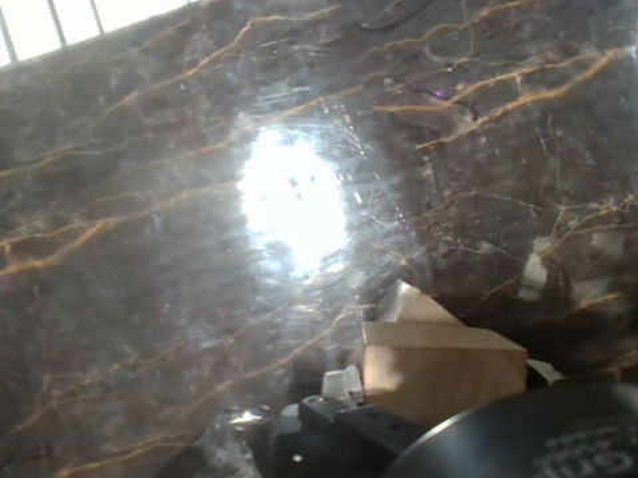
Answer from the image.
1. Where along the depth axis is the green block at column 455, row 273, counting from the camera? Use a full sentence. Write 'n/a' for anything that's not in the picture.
n/a
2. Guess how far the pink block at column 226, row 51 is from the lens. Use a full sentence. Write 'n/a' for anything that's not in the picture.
n/a
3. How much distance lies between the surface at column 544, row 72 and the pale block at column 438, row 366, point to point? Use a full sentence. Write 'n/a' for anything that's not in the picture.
Between the surface at column 544, row 72 and the pale block at column 438, row 366, the distance is 0.177 m.
